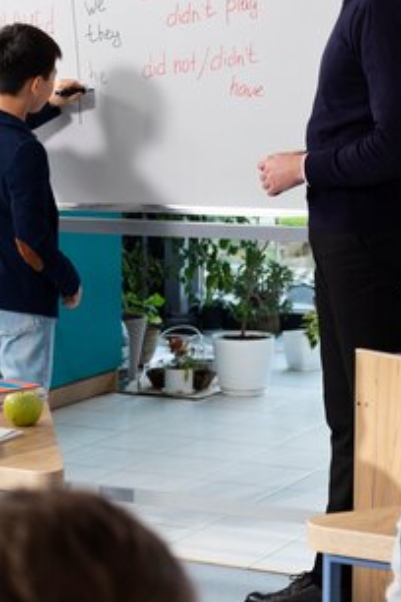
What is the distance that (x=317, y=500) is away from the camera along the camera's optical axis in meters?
5.73

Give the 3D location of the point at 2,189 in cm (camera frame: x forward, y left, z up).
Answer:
(451, 52, 29)

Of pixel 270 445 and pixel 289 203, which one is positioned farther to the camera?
pixel 270 445

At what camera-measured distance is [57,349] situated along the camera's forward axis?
23.5 ft

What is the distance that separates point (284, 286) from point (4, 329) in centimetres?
381

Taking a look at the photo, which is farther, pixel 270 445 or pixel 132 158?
pixel 270 445

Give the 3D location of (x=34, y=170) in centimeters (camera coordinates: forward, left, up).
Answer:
(443, 43, 34)

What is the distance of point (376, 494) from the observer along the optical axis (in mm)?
3604

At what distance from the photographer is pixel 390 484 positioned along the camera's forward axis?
3569mm

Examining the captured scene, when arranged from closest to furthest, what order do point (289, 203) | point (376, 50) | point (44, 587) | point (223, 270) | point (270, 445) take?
point (44, 587) → point (376, 50) → point (289, 203) → point (270, 445) → point (223, 270)

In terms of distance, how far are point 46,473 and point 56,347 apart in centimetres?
433

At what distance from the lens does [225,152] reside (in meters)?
4.55

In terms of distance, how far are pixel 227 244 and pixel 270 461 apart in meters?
2.16

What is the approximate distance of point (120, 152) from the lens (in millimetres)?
4720

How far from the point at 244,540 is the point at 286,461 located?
4.33ft

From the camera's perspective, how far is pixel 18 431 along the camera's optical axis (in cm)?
312

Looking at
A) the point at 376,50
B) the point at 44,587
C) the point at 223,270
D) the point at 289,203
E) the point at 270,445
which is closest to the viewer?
the point at 44,587

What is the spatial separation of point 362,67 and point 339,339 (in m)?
0.62

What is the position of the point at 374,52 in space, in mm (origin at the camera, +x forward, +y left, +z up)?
(3726, -376, 538)

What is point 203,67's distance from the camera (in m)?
4.54

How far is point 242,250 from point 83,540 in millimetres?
7289

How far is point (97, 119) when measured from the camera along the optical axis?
4.74 m
